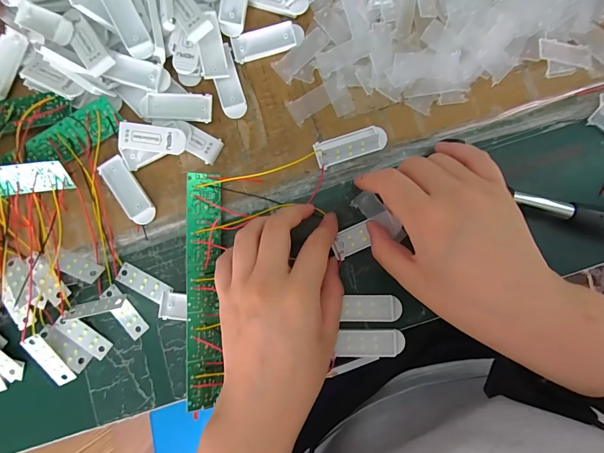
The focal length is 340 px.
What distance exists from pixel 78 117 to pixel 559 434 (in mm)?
366

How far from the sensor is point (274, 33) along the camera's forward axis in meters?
0.27

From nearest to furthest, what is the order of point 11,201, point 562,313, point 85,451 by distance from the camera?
point 562,313, point 11,201, point 85,451

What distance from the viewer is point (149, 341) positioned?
0.876ft

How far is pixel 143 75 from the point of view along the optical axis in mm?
257

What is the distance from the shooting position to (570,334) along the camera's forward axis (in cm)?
17.3

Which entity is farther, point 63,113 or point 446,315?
point 63,113

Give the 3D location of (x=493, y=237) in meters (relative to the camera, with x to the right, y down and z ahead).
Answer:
(0.104, 0.006, 0.182)

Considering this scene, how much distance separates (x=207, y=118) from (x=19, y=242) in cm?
17.7

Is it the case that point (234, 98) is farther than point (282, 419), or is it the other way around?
point (234, 98)

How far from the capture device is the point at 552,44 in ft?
0.86

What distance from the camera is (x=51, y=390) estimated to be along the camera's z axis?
26.8 centimetres

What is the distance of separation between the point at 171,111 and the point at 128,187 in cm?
6.9

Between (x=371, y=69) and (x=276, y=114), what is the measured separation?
8.2cm

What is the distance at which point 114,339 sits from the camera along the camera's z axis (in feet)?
0.88

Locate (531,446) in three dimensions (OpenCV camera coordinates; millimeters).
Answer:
(113, 108, 165)

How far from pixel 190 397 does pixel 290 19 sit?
0.30 metres

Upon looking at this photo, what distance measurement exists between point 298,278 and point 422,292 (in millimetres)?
77

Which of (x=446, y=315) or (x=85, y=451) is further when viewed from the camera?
(x=85, y=451)

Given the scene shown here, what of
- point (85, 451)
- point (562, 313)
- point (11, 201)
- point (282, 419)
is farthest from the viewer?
point (85, 451)

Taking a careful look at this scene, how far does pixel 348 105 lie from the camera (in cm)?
27.0

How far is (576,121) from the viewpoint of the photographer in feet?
0.88

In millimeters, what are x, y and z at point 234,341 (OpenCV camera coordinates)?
(-43, 73, 212)
